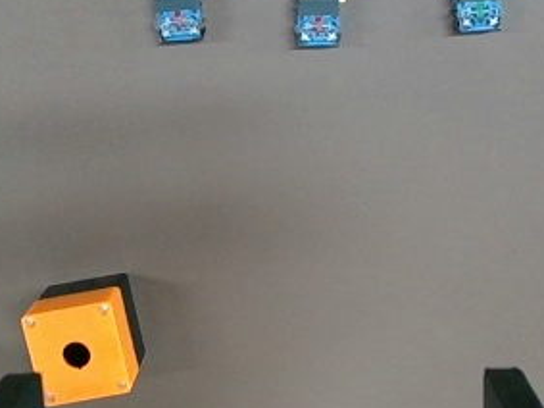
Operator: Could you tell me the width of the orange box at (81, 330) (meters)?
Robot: 0.085
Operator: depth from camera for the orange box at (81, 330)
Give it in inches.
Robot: 23.0
